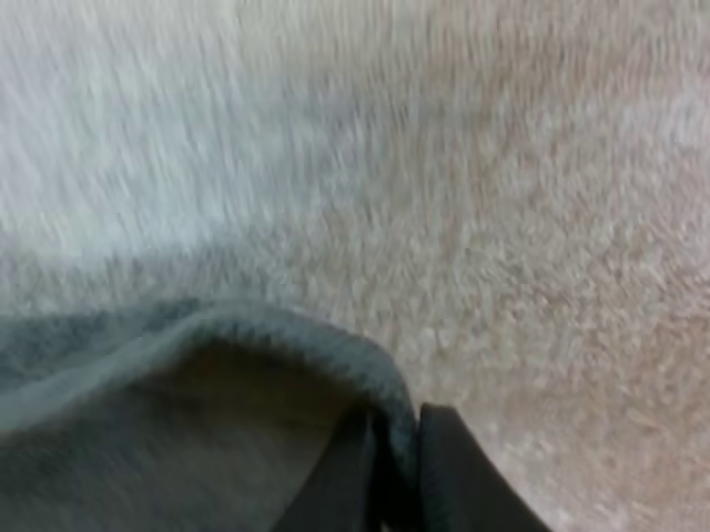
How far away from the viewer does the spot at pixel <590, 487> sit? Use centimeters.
Roughly 20.5 centimeters.
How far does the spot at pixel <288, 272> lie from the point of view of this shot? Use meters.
0.210 meters.
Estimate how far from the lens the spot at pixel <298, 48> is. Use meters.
0.208 meters from the camera.
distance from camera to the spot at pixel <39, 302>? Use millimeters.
I'd say 218 millimeters.
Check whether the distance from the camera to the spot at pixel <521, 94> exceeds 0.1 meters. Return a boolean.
True
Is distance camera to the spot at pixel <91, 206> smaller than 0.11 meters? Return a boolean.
False
